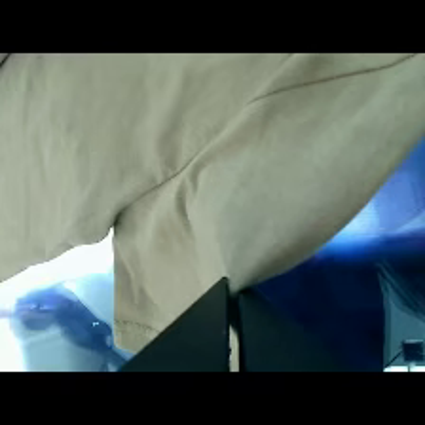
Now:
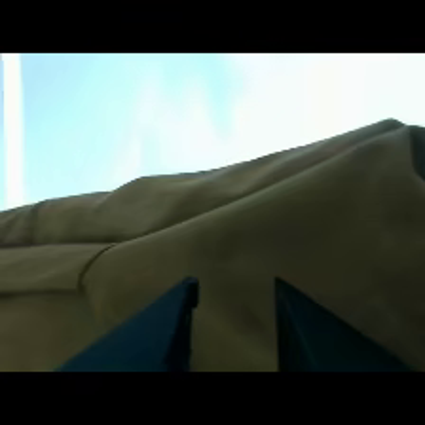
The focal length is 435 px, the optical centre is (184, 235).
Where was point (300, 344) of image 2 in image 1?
on the gripper
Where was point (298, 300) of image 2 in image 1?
on the gripper
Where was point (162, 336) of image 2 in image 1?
on the gripper
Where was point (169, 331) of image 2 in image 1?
on the gripper
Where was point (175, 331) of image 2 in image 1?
on the gripper
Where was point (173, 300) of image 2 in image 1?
on the gripper
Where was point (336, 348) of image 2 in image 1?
on the gripper
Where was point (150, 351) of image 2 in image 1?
on the gripper
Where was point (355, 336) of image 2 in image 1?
on the gripper
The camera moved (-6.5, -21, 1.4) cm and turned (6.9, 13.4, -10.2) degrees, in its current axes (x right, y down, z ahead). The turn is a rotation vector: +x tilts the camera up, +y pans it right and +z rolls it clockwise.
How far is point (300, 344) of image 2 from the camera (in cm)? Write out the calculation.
In image 1: it moves with the camera, so can't triangulate
Depth by eye ≈ 12.5 cm
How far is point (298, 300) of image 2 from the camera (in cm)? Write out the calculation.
In image 1: it moves with the camera, so can't triangulate
Depth by eye ≈ 14.1 cm
